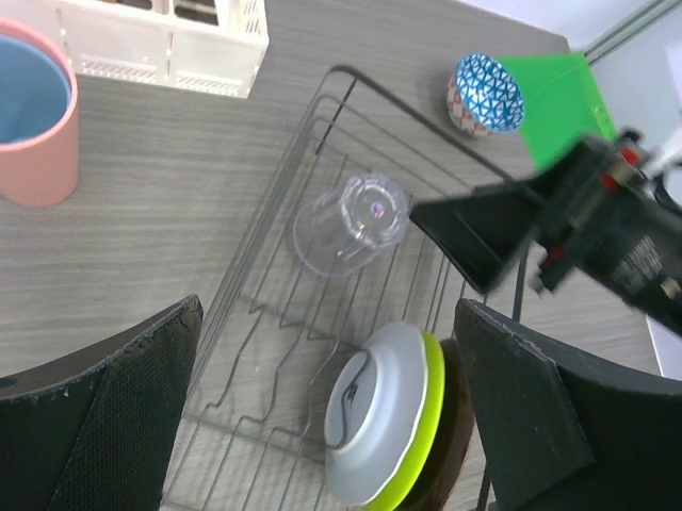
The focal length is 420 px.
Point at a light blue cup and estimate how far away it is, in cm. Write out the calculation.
Pixel: (491, 93)
Edges: (463, 57), (517, 129)
Apparent span = √((517 - 463)² + (129 - 57)²) = 90 px
Actual span ≈ 11.8 cm
Depth = focal length · actual span / apparent span = 420 · 11.8 / 90 = 55.1 cm
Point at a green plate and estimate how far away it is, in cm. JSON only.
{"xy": [399, 487], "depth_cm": 27.3}
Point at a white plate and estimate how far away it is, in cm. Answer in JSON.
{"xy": [385, 404], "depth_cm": 29.5}
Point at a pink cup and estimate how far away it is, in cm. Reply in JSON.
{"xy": [38, 165], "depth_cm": 26.5}
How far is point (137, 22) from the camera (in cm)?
33.4
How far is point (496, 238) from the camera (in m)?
0.237
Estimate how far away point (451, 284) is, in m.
0.504
